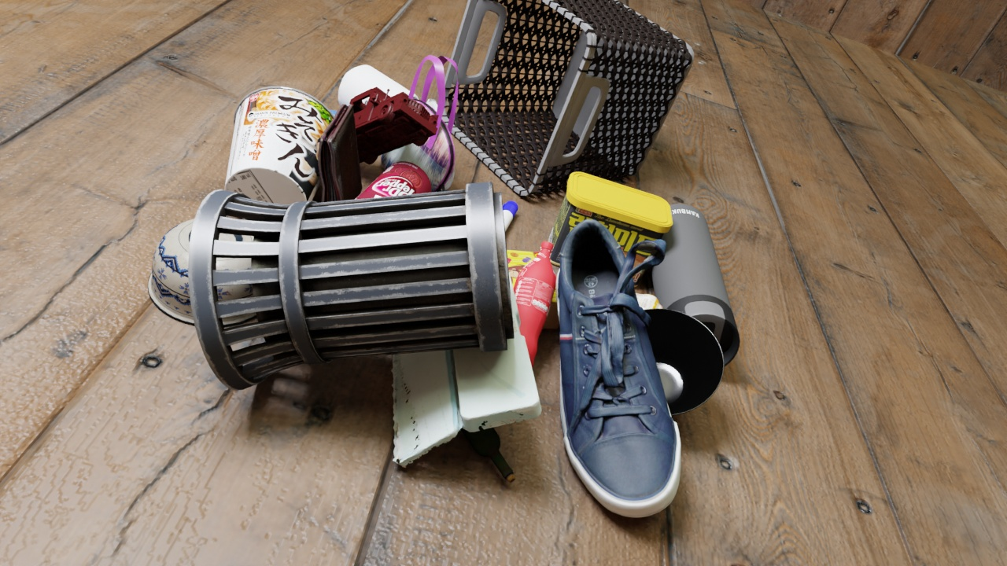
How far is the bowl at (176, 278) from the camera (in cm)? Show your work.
Edge pixels: (148, 288), (251, 288)
Physical span across the view: about 9.8 cm
Span in the image = 251 - 148 = 103 px
Focal length: about 720 px
Distance = focal length * physical span / span in the image = 720 * 9.8 / 103 = 68.5 cm
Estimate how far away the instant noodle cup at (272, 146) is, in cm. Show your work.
Edge pixels: (291, 88), (265, 202)
Physical span across the view: about 13.1 cm
Span in the image = sqrt((291 - 265)^2 + (202 - 88)^2) = 117 px
Distance = focal length * physical span / span in the image = 720 * 13.1 / 117 = 80.6 cm
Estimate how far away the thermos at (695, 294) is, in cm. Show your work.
Edge pixels: (679, 203), (725, 365)
Physical span across the view: about 20.5 cm
Span in the image = sqrt((725 - 679)^2 + (365 - 203)^2) = 168 px
Distance = focal length * physical span / span in the image = 720 * 20.5 / 168 = 87.9 cm
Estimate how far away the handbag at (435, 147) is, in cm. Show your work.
Edge pixels: (434, 55), (388, 167)
Physical span across the view: about 15.4 cm
Span in the image = sqrt((434 - 388)^2 + (167 - 55)^2) = 121 px
Distance = focal length * physical span / span in the image = 720 * 15.4 / 121 = 91.6 cm
